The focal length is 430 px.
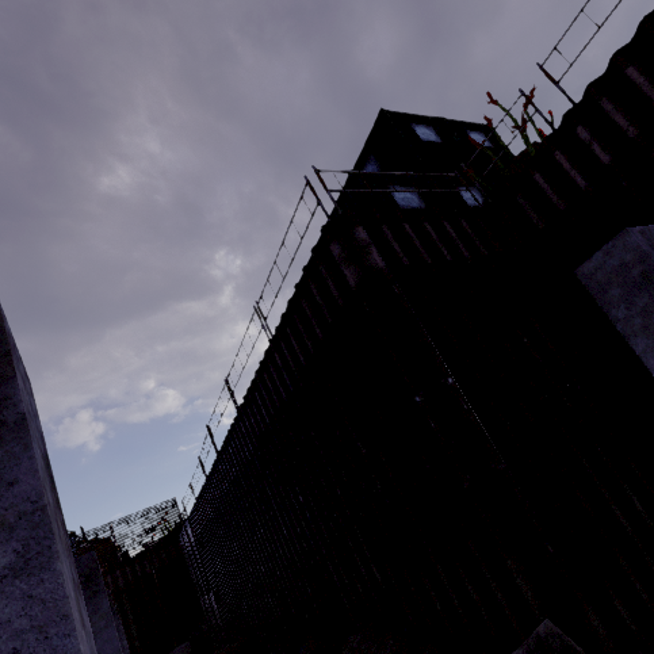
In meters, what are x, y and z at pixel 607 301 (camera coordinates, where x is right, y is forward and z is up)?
(2.69, 3.93, 0.24)

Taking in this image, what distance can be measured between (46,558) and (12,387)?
1.62 feet

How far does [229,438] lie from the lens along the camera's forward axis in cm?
1440

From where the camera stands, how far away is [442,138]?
13.2 meters

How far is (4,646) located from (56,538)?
244 mm

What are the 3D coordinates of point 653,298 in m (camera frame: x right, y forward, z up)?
(2.89, 3.59, 0.24)

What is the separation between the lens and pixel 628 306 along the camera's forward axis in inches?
148

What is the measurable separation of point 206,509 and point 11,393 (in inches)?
799

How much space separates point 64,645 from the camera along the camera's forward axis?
104 cm

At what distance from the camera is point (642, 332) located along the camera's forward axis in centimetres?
370

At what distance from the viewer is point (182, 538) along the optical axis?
2730 centimetres

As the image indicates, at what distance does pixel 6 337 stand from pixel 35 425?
1.13ft

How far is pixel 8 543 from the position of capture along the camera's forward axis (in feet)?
3.67

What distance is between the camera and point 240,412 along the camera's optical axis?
1291cm

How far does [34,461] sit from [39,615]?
38 centimetres

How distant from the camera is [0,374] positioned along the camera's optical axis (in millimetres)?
1340

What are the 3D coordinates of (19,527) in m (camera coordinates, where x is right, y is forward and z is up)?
(-0.77, 1.14, -0.51)
